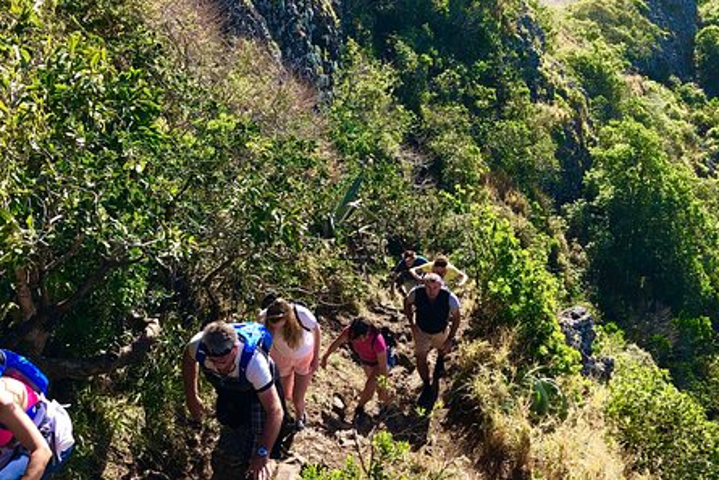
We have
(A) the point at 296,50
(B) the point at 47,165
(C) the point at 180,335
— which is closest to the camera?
(B) the point at 47,165

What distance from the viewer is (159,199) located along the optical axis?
5064 mm

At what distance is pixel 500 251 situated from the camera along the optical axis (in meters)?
9.34

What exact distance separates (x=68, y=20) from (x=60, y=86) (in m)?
5.38

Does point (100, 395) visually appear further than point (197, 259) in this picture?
No

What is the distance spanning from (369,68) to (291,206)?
1399cm

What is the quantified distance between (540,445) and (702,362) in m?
21.6

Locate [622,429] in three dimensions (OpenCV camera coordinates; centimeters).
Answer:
(348, 251, 890)

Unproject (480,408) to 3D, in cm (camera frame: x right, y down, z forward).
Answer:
(125, 176, 688)

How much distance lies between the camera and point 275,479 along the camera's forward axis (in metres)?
4.67

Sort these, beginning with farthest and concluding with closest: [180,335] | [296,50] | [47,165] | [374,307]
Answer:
1. [296,50]
2. [374,307]
3. [180,335]
4. [47,165]

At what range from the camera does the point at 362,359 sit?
5936mm

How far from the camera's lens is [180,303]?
242 inches

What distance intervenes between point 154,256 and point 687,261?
2901 centimetres

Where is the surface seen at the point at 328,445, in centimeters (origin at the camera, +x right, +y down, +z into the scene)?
(-28, 180, 566)

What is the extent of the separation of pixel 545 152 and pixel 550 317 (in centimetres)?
1840

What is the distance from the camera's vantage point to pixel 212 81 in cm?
1067

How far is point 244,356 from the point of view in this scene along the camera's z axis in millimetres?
4024

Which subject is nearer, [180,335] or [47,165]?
[47,165]

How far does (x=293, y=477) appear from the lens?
15.8 feet

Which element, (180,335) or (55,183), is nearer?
(55,183)

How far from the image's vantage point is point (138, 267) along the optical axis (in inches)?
188

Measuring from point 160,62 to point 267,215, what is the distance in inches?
164
